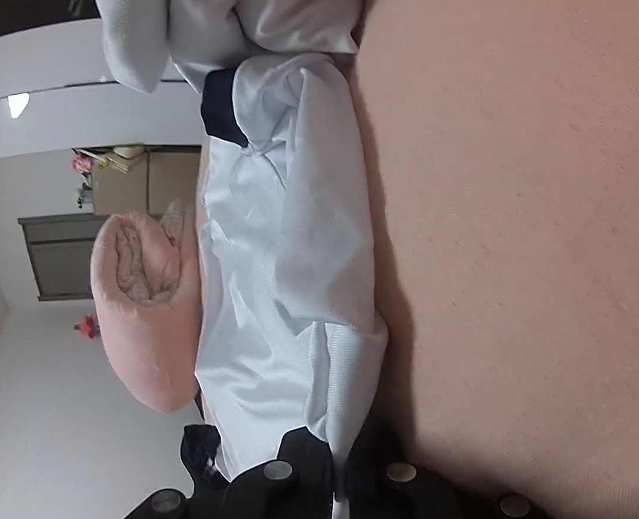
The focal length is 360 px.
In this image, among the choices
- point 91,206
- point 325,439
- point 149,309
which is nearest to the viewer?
point 325,439

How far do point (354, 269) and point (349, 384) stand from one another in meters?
0.03

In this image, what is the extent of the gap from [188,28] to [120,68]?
1.17 inches

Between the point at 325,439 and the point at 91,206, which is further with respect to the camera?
the point at 91,206

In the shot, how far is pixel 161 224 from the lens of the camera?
1.34m

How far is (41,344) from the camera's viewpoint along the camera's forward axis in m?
2.38

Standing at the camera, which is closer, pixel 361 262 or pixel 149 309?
pixel 361 262

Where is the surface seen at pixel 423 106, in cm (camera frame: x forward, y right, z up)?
(8.0, 2.4, 3.7)

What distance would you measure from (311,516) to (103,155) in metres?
2.20

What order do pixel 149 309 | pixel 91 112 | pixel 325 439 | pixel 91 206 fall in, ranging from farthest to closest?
pixel 91 206, pixel 91 112, pixel 149 309, pixel 325 439

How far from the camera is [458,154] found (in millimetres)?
71

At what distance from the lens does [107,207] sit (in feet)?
6.60

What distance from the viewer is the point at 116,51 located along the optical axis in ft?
0.33

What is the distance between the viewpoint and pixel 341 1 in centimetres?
10.6

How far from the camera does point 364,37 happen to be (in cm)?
11.0

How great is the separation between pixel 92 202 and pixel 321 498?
7.849ft

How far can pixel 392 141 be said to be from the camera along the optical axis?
94 mm

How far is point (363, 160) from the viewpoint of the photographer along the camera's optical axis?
0.11 meters

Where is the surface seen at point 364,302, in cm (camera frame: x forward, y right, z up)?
(9.6, 1.2, -1.1)

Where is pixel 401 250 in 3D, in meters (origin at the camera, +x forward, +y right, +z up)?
(0.092, 0.020, 0.002)

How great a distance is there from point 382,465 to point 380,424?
0.068 feet

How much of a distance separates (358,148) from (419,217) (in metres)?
0.04
